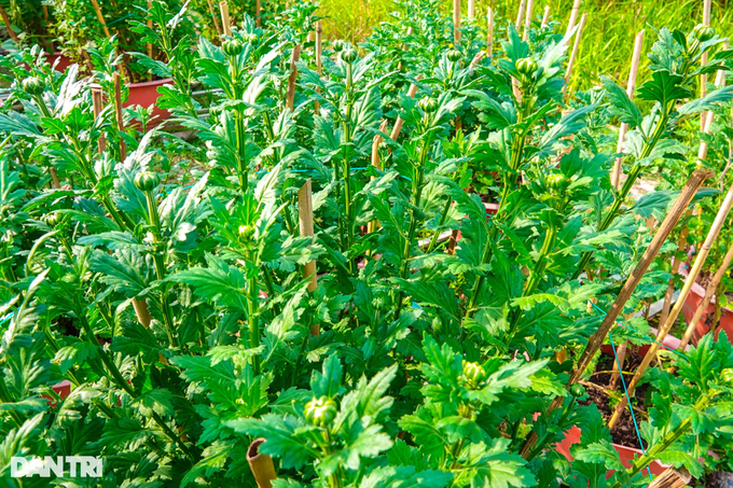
Prompt: Find the real distance, not the image one, between the plastic flower pot at (619, 448) and the bamboo stake at (630, 286).
1: 88.1 cm
2: 191.7 cm
3: 40.5 cm
Response: 3

Prompt: Which lies at the greater depth: the bamboo stake at (630, 286) or the plastic flower pot at (619, 448)?
1: the bamboo stake
2: the plastic flower pot
Response: 2

